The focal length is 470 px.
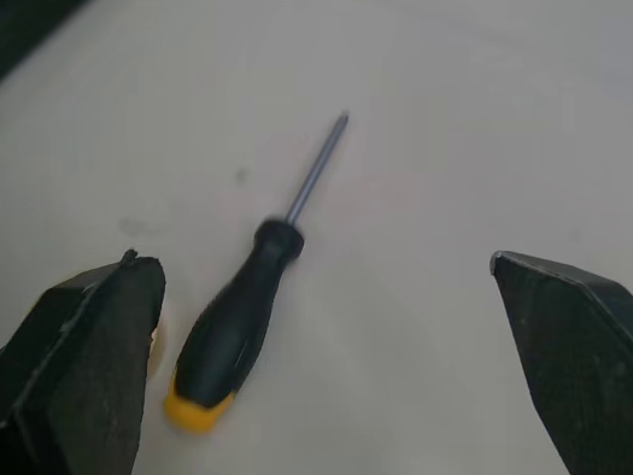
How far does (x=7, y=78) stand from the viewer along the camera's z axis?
0.244m

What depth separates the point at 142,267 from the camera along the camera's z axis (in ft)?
0.294

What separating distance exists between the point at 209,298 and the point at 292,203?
0.058 meters

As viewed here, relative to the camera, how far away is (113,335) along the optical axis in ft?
0.232

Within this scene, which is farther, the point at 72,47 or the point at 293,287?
the point at 72,47

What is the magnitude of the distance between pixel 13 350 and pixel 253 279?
0.124 meters

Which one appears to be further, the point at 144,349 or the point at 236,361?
the point at 236,361

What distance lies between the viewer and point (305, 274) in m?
0.199

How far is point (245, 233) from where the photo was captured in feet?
0.679

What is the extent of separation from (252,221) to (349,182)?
0.164 feet

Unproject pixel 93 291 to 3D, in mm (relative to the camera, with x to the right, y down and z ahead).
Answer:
(-33, 8, 68)

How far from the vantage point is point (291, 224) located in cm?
19.9

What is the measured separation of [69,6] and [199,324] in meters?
0.209

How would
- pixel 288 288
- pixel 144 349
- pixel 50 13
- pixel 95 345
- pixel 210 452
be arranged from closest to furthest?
pixel 95 345
pixel 144 349
pixel 210 452
pixel 288 288
pixel 50 13

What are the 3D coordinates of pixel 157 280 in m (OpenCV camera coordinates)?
(-0.034, 0.009, 0.099)

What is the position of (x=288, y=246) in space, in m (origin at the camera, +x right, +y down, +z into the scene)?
(-0.012, 0.004, 0.193)

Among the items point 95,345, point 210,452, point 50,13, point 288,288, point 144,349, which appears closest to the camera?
point 95,345

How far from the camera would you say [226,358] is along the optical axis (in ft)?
0.526

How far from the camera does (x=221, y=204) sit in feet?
0.700

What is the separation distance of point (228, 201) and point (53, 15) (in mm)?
154

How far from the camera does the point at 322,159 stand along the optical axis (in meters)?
0.231

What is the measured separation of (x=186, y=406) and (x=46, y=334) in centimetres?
10.6

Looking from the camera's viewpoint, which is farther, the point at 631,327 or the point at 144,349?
the point at 144,349
